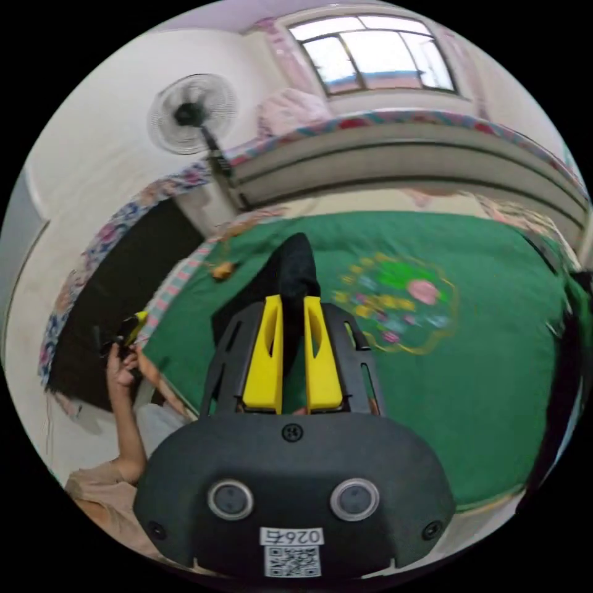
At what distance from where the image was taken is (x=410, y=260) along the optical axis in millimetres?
368

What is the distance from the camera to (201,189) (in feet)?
3.315

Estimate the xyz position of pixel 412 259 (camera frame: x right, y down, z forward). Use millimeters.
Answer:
(284, -98, 367)

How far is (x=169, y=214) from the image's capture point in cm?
79.7

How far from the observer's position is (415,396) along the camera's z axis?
219mm

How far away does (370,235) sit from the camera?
461 millimetres

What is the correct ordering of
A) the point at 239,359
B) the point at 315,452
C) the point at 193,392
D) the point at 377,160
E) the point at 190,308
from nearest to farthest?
the point at 315,452, the point at 239,359, the point at 193,392, the point at 190,308, the point at 377,160

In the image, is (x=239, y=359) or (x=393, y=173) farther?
(x=393, y=173)

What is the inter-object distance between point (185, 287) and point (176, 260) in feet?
0.929

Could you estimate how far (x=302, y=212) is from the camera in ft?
2.305

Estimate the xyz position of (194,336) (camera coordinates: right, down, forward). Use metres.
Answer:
(-0.335, 0.120, 0.496)

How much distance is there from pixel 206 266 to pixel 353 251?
668 millimetres

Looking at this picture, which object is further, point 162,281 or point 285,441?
point 162,281

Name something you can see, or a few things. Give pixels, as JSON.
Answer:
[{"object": "black pants", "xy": [298, 262]}, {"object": "window", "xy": [370, 55]}, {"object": "standing fan", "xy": [191, 114]}, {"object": "green blanket", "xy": [495, 346]}]

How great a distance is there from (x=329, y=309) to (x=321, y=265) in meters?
0.392

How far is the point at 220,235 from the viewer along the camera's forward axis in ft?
2.927

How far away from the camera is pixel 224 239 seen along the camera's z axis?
2.720 feet

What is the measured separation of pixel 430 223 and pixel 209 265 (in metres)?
0.895
